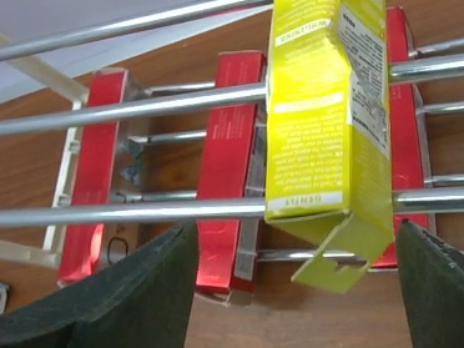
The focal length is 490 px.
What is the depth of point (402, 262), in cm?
14.4
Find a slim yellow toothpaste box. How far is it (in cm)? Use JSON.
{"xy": [328, 175], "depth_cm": 16.0}
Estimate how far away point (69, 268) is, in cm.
39.1
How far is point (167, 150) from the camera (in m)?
0.490
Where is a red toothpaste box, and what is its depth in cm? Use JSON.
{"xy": [233, 154], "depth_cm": 36.9}
